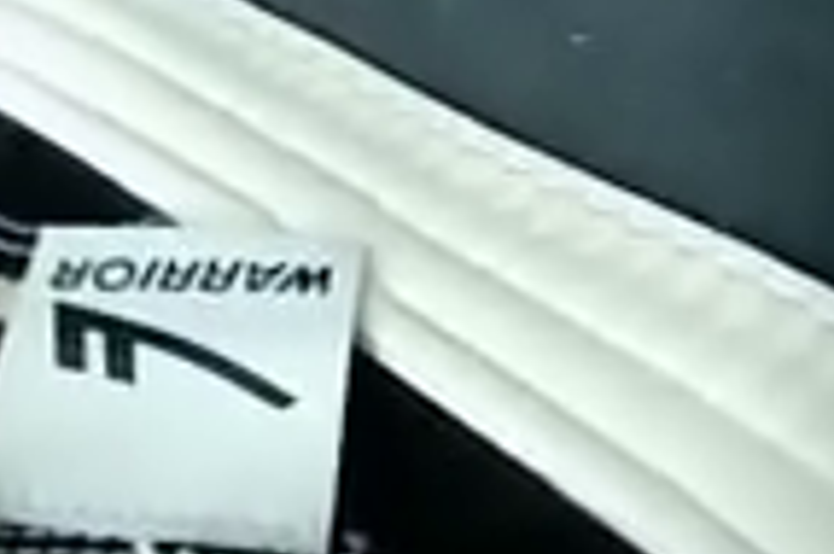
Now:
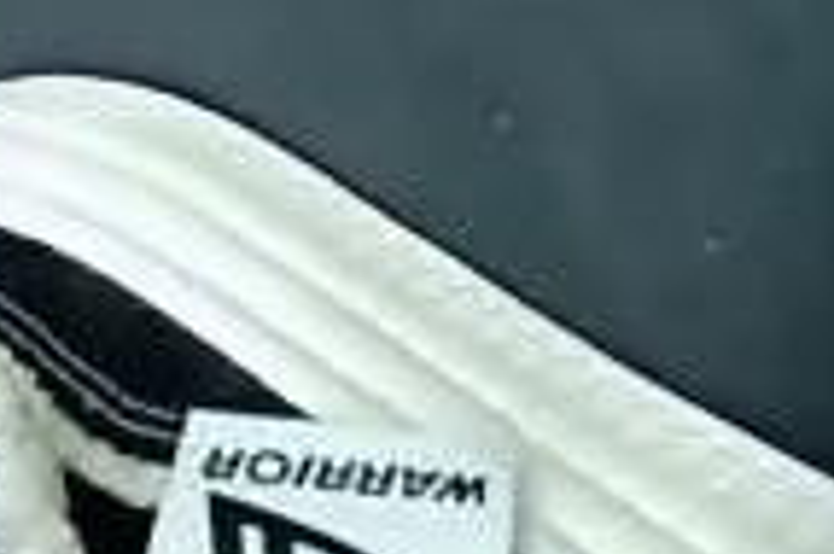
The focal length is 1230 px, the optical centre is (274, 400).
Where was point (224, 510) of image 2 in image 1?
[69, 317]
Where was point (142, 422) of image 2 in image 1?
[12, 241]
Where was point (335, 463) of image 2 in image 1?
[180, 265]
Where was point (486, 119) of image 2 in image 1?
out of view
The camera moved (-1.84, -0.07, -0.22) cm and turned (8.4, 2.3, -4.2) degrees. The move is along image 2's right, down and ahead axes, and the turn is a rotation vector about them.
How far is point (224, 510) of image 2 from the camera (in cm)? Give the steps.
In image 1: (69, 317)
Lens distortion: small
With the camera's turn undone = (69, 317) rotated by (-8.4, -2.3, 4.2) degrees = (18, 481)
Shift in x = 18 − 224 = -206 px
Pixels from centre = 18 − 274 = -256 px
Depth = (focal length × move right − pixels from centre × move ahead) / shift = (1230 × (-1.84) − (-256) × (-0.22)) / (-206) = (-2263.2 − 56.32) / (-206) = -2319.52 / (-206) = 11.3 cm
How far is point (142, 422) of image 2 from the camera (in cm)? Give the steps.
In image 1: (12, 241)
Lens distortion: small
With the camera's turn undone = (12, 241) rotated by (-8.4, -2.3, 4.2) degrees = (-32, 401)
Shift in x = -32 − 142 = -174 px
Pixels from centre = -32 − 274 = -306 px
Depth = (focal length × move right − pixels from centre × move ahead) / shift = (1230 × (-1.84) − (-306) × (-0.22)) / (-174) = (-2263.2 − 67.32) / (-174) = -2330.52 / (-174) = 13.4 cm
